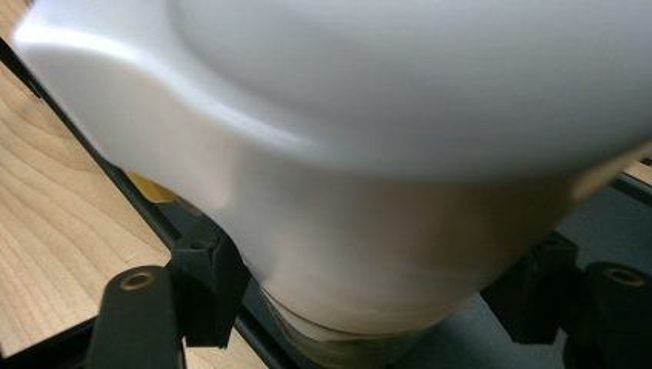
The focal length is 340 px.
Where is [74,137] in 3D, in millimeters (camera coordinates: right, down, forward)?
(-170, -32, 225)

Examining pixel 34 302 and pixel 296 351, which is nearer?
pixel 296 351

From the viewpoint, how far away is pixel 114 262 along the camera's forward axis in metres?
0.177

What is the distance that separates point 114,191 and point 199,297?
0.546 feet

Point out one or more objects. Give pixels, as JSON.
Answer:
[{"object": "white cap", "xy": [400, 131]}]

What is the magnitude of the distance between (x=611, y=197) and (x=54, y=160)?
1.097 ft

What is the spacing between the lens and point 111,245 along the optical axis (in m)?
0.183

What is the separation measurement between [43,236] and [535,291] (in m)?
0.233

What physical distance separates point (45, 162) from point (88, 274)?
0.303ft

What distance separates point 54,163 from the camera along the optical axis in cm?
21.3

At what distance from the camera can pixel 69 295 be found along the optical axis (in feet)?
0.552

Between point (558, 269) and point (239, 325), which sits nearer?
point (558, 269)

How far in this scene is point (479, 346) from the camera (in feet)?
0.468

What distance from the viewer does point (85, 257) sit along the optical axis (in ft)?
0.587

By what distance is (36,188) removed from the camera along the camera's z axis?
0.666 ft

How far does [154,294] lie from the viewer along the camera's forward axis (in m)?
0.061

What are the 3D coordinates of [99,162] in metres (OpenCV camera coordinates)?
(-0.138, -0.013, 0.203)

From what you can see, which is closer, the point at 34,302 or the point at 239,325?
the point at 239,325
